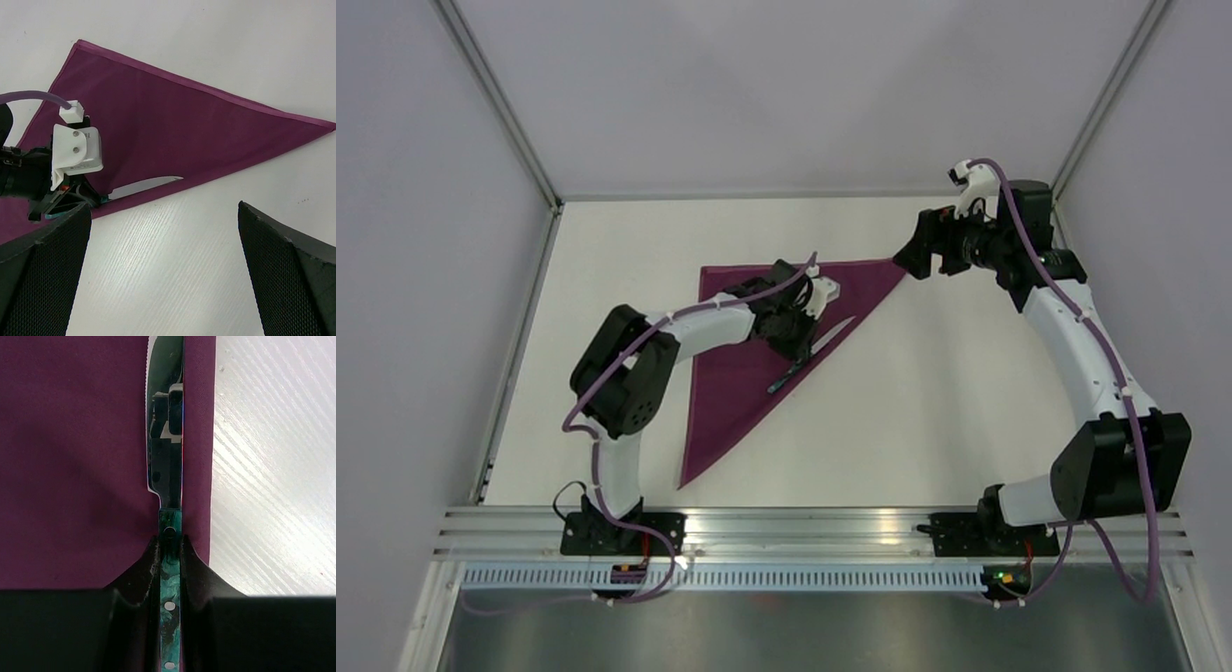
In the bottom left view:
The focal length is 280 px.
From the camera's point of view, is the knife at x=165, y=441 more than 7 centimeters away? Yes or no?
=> Yes
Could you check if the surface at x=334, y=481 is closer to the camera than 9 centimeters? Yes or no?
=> No
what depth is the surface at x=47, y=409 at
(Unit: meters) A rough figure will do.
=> About 0.13 meters
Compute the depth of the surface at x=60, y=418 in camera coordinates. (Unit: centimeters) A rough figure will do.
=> About 13 centimeters
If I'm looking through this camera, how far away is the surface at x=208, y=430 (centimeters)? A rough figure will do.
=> About 14 centimeters
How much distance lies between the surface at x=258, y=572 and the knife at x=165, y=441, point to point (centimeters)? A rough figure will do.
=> About 11 centimeters
